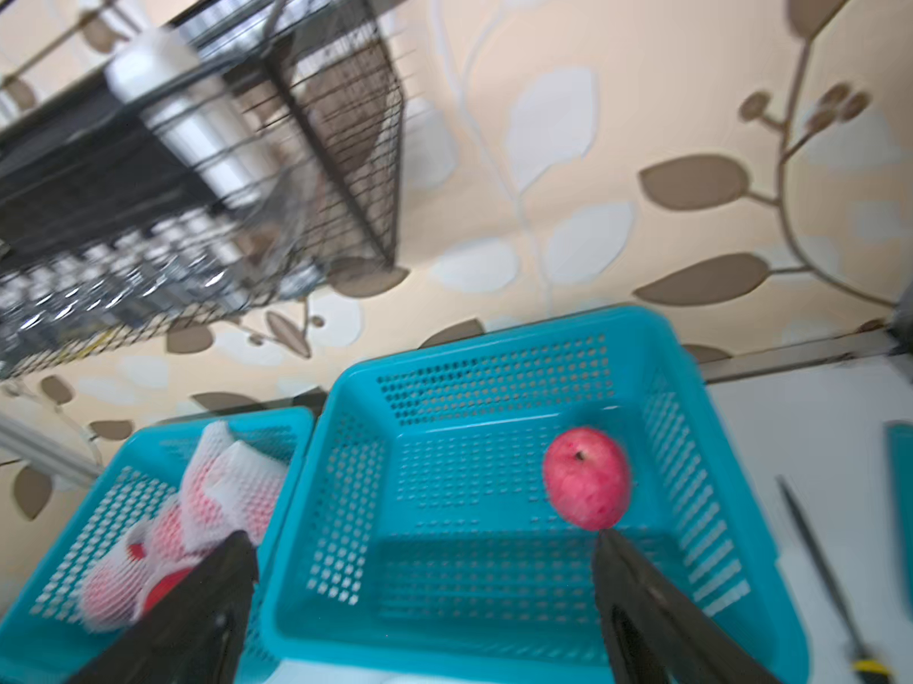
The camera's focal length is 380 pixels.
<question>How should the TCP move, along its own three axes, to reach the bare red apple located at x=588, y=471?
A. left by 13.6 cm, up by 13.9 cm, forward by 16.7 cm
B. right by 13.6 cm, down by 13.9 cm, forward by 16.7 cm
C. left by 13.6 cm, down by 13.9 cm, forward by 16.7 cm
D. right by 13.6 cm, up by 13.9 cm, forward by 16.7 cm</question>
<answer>B</answer>
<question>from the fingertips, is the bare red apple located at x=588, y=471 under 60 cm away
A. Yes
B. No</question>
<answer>A</answer>
